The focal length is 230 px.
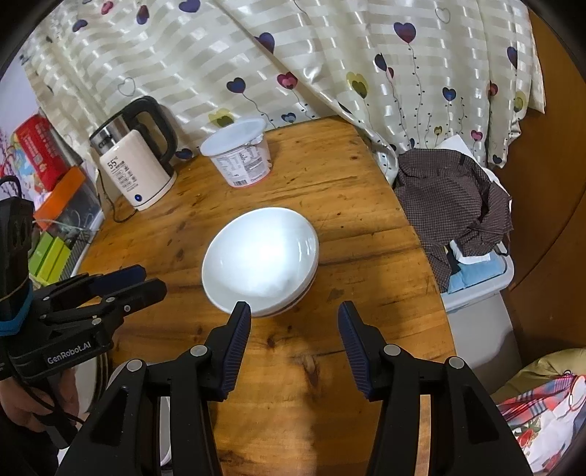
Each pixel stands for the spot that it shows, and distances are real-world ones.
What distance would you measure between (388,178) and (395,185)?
0.127 feet

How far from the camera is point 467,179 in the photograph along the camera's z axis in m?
0.425

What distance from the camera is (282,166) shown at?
382mm

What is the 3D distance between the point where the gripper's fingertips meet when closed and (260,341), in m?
0.102

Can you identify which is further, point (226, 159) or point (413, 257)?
point (226, 159)

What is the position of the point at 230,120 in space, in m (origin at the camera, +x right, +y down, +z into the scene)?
(-0.159, -0.326, 0.494)

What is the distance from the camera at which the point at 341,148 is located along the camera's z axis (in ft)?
1.229

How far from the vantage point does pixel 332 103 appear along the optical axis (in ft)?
1.272

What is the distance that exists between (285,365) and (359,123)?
468 mm

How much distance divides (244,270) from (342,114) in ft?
1.286

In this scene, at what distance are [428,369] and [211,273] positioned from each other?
18.9cm

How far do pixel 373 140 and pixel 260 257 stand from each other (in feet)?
1.333

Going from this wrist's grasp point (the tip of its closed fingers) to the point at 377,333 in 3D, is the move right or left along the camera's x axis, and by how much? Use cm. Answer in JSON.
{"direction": "right", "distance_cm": 3.5}

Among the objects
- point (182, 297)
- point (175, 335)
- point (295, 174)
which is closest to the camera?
point (175, 335)

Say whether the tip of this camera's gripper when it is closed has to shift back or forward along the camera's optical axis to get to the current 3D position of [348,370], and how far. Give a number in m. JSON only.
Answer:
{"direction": "forward", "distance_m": 0.042}

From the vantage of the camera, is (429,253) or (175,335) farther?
(429,253)

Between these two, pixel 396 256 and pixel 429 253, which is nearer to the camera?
pixel 396 256

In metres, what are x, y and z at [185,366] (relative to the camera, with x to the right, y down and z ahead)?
(-0.038, 0.042, 0.065)

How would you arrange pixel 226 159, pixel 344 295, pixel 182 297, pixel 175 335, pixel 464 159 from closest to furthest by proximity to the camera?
pixel 344 295, pixel 175 335, pixel 182 297, pixel 226 159, pixel 464 159

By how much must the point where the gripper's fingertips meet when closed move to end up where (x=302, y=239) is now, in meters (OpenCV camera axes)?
(0.008, -0.044, 0.071)

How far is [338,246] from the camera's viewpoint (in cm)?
25.0

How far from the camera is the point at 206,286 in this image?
7.47 inches

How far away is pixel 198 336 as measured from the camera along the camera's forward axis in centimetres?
22.7

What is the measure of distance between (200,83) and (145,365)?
23.62 inches

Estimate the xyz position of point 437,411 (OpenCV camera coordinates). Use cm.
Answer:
(5.1, 5.7, 5.1)

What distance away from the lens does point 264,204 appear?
330mm

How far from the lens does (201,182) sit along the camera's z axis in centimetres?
43.5
